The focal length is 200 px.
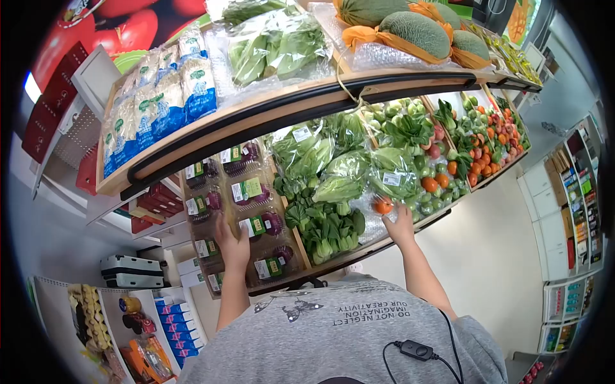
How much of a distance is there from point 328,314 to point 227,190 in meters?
0.592

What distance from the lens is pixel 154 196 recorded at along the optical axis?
2.253 feet

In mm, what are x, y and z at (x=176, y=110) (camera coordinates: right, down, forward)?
(-248, -141, 276)

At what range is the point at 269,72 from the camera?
0.955 ft

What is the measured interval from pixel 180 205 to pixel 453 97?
5.147 feet

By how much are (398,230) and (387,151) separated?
296 mm

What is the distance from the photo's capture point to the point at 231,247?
388mm

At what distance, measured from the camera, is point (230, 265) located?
1.234 feet

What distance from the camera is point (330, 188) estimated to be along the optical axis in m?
0.624

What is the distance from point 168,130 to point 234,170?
414 mm

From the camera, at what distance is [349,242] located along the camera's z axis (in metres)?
0.627

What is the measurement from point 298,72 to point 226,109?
157 millimetres

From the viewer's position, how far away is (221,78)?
320mm

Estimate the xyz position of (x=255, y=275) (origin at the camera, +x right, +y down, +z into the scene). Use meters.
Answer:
(-0.192, 0.295, 0.601)

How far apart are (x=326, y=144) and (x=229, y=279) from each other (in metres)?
0.517

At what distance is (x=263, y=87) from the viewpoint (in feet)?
0.906

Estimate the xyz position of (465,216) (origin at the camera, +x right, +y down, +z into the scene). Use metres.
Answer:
(1.309, 0.242, 1.310)

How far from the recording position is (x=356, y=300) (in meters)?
0.206
